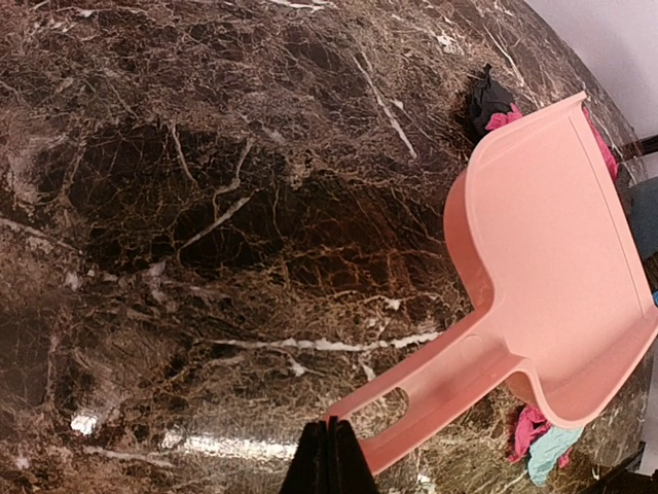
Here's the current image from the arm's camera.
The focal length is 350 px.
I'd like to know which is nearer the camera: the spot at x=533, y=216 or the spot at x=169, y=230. the spot at x=533, y=216
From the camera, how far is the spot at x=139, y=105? 162 mm
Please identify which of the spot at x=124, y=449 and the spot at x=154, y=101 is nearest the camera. the spot at x=124, y=449
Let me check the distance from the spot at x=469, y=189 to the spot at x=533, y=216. 50 mm
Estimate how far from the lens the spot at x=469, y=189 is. 119 mm
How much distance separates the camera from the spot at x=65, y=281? 138 mm
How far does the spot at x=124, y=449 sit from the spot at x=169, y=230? 115 mm
